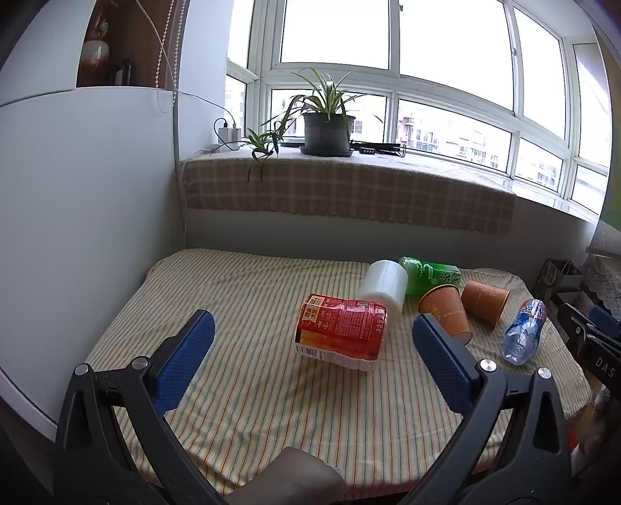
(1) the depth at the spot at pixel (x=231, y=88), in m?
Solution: 0.841 metres
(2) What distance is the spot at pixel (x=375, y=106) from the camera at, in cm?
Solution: 106.4 centimetres
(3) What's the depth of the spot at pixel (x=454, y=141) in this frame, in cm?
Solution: 108.8 centimetres
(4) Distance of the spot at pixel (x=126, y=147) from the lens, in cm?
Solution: 33.8 centimetres
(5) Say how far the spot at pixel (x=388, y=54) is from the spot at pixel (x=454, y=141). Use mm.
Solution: 601 millimetres
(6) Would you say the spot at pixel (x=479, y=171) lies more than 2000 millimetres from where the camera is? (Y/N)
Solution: N
